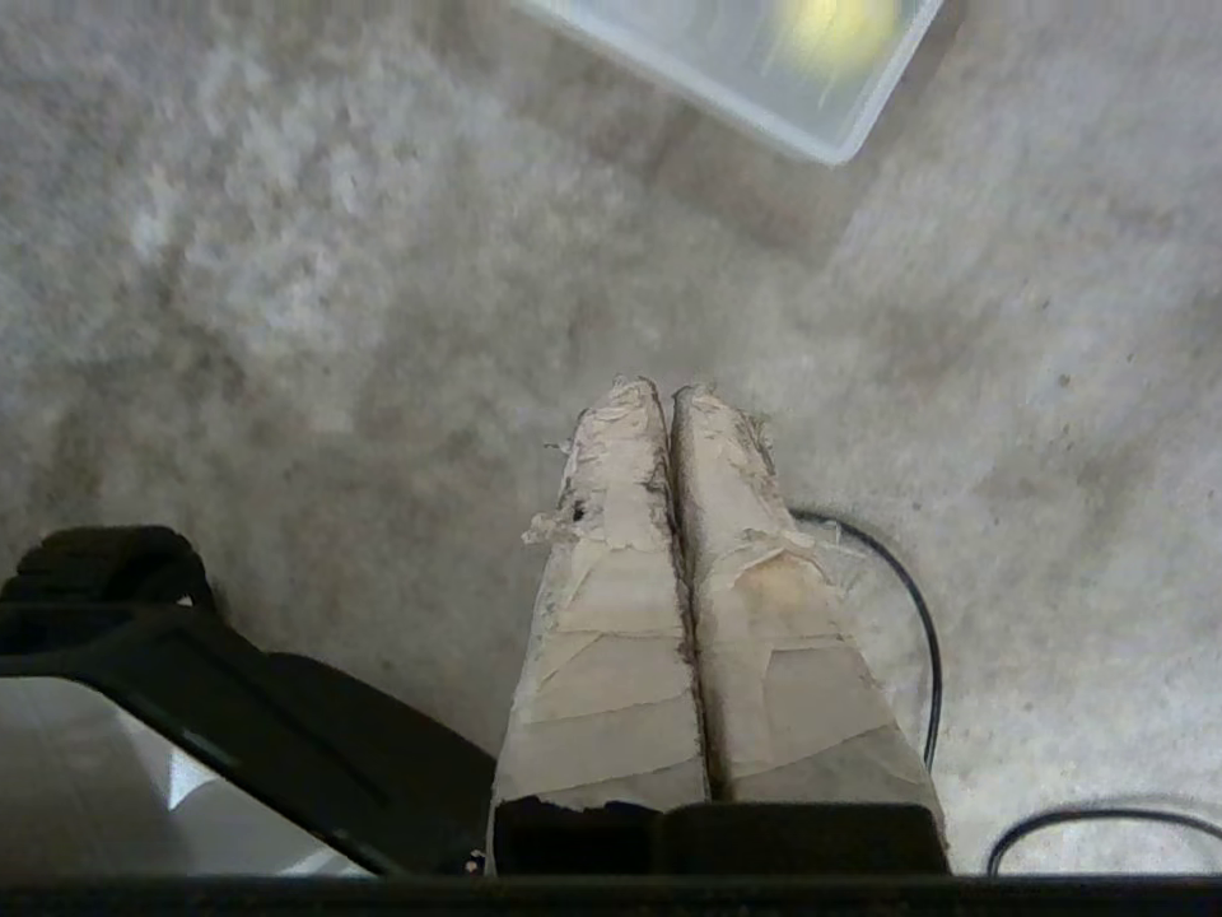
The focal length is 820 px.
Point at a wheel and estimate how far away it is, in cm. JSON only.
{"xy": [125, 562], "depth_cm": 46.7}
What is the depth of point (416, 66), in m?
0.49
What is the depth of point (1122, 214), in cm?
47.8
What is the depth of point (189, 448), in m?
0.54
